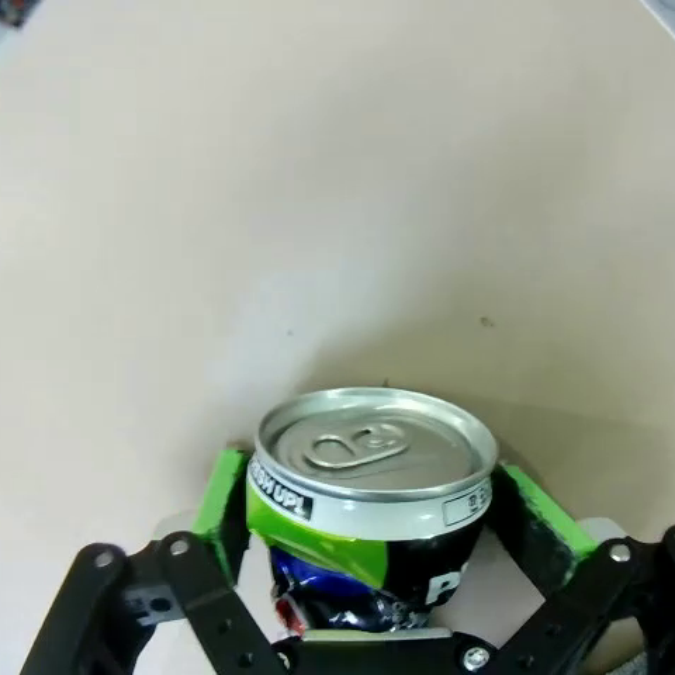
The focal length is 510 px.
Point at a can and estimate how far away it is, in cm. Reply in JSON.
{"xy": [369, 495], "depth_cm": 9.7}
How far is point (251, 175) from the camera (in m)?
0.137
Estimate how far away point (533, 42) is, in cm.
11.5
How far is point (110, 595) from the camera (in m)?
0.084
